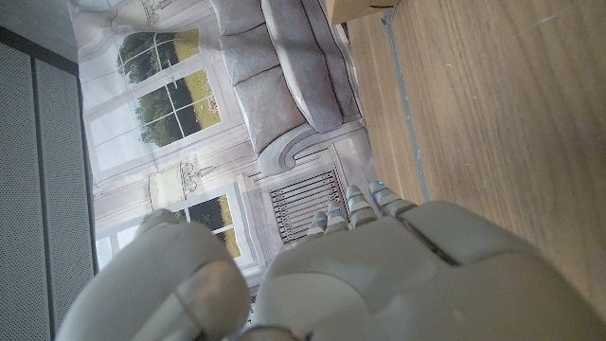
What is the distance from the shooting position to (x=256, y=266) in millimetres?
571

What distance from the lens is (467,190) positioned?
19.7 cm

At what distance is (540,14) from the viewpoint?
0.109m

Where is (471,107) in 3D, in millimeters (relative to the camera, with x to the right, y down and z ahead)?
(140, -52, 172)

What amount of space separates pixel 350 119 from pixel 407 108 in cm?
28.2

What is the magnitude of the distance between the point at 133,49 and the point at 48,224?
3.241 feet

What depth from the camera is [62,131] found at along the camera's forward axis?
3.877 ft

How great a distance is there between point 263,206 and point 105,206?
20.10 inches

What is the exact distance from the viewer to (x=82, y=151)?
1250 millimetres

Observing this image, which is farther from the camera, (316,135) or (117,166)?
(117,166)

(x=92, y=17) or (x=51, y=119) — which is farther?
(x=51, y=119)

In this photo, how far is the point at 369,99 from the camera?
1.579 ft

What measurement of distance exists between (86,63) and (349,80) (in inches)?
33.54

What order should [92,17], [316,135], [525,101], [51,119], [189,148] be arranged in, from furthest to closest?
[51,119] > [92,17] > [189,148] > [316,135] > [525,101]

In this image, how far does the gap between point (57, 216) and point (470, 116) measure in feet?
5.398

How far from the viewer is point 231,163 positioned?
60.9cm

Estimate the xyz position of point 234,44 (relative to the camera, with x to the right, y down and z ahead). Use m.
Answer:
(-0.190, -0.358, 0.620)

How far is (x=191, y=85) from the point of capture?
0.619 m

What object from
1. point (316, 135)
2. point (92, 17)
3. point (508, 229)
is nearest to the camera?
point (508, 229)

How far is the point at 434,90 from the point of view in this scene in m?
0.221

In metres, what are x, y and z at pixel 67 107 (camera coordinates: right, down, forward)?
(-1.360, -0.373, 1.241)

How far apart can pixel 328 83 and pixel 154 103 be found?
0.519m

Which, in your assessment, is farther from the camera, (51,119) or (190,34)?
(51,119)
